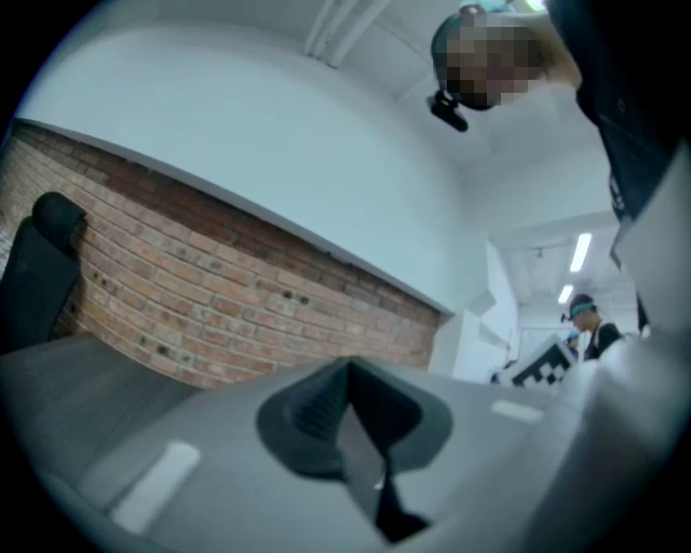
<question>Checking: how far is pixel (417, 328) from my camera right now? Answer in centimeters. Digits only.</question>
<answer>97.5</answer>
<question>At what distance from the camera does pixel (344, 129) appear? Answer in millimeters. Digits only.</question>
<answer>661</answer>
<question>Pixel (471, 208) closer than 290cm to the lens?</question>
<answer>Yes.</answer>
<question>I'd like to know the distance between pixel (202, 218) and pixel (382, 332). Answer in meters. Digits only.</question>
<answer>0.939</answer>
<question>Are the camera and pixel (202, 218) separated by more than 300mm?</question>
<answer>Yes.</answer>
